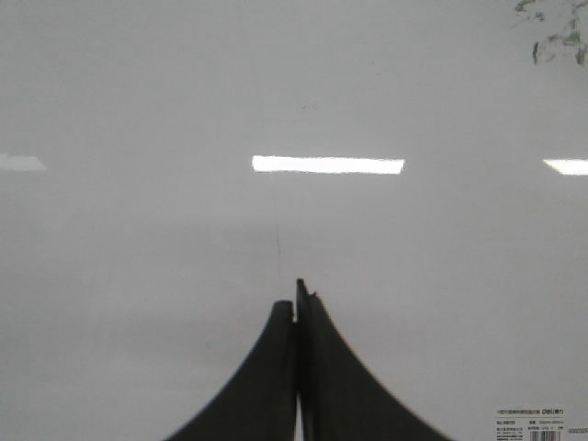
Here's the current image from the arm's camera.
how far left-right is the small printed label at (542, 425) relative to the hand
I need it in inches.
right by 6.1 inches

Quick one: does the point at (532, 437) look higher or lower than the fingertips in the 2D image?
lower

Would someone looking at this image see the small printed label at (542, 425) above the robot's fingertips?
no

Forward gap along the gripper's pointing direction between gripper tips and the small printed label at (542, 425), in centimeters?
approximately 12.7 centimeters

